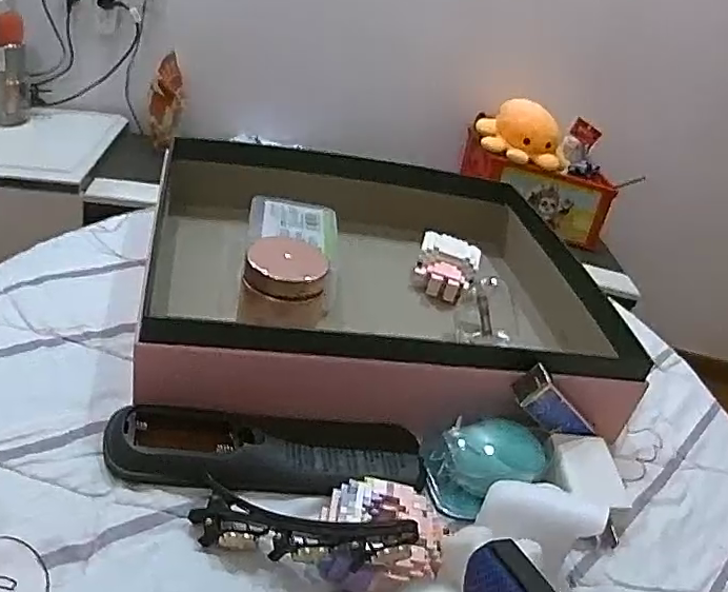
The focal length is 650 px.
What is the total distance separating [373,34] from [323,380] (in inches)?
50.32

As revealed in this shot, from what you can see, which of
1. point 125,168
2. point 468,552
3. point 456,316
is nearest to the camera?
point 468,552

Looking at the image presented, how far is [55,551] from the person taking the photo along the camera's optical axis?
8.65 inches

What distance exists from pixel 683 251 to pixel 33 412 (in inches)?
73.82

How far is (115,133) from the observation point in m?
1.344

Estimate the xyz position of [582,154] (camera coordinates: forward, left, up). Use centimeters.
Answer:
(152.4, -55.3, 34.9)

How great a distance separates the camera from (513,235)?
527mm

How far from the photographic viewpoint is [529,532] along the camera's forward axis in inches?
9.87

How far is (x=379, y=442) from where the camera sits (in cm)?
31.3

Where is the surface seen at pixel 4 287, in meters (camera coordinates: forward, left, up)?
(0.352, 0.217, 0.009)

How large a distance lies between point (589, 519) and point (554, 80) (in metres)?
1.447

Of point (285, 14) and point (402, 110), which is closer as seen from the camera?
point (285, 14)

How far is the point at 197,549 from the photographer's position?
243 mm

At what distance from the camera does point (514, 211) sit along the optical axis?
0.530 m

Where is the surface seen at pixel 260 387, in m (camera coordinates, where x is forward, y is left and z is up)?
(0.300, 0.048, -0.043)

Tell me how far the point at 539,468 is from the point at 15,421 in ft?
0.846

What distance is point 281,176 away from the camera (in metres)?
0.492

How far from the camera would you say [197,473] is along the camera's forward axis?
26.7cm

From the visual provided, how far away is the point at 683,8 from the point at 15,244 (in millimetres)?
1691

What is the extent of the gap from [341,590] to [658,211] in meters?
1.724

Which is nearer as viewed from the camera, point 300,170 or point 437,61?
point 300,170

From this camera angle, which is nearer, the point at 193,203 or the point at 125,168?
the point at 193,203

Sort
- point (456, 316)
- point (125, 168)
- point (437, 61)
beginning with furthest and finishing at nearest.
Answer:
1. point (437, 61)
2. point (125, 168)
3. point (456, 316)
